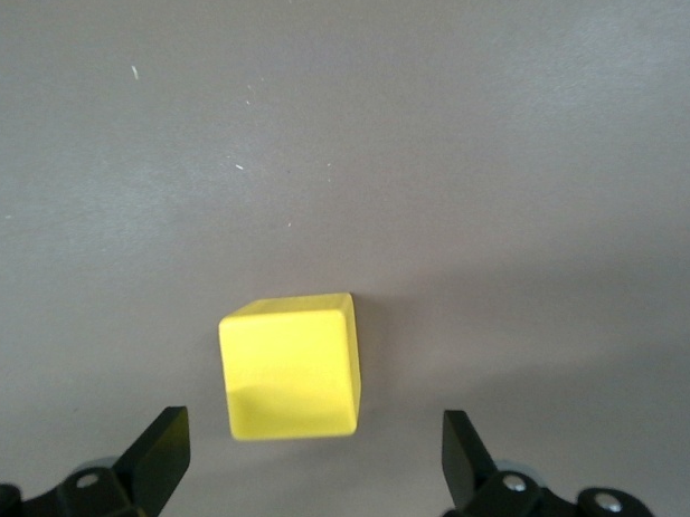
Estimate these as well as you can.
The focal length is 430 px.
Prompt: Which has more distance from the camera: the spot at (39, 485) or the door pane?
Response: I don't see any door pane in this image.

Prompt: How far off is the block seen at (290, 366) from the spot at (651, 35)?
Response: about 212 millimetres

